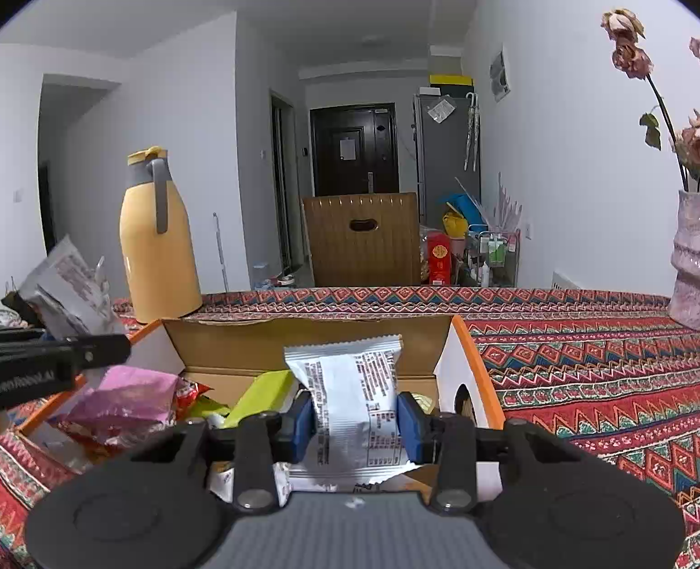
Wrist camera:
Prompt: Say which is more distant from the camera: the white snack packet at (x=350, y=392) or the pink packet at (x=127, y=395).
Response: the pink packet

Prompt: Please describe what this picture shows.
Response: A gripper holds a white packet in front of an open box of assorted packets on a patterned tablecloth, with a room and a dark door in the background.

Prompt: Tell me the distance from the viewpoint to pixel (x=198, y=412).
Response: 10.2 inches

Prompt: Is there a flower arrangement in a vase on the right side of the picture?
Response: Yes, there is.

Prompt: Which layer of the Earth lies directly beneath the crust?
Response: The mantle

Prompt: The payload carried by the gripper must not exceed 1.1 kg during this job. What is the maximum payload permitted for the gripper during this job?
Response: 1.1 kg

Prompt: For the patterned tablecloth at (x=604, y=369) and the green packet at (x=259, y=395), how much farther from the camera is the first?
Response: 2.0 inches

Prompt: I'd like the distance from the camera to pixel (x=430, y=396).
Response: 11.7 inches

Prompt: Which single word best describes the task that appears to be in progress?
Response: Packing

